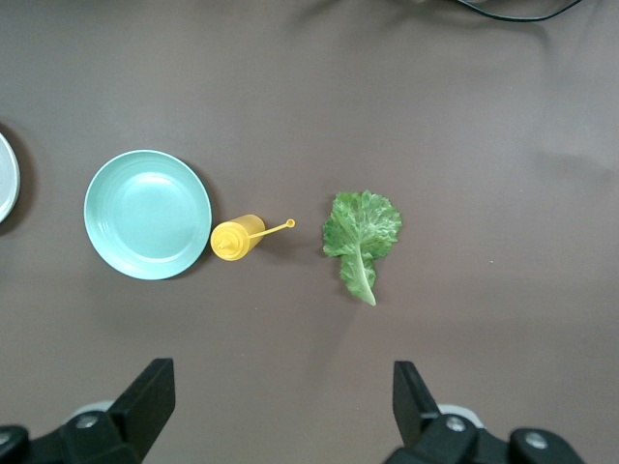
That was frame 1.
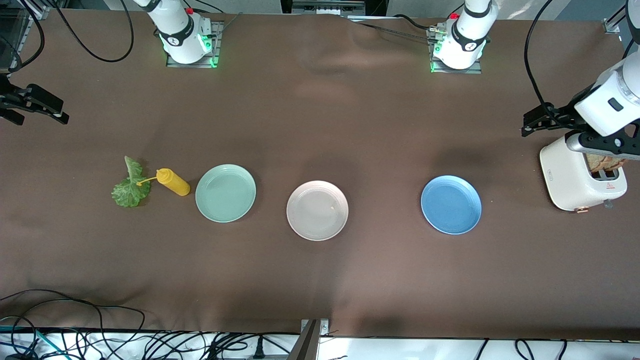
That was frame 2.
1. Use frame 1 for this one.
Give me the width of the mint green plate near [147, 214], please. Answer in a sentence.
The mint green plate near [147, 214] is approximately 19.9 cm in width.
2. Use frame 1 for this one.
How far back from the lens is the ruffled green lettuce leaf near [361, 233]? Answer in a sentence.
The range from the camera to the ruffled green lettuce leaf near [361, 233] is 56.9 cm.
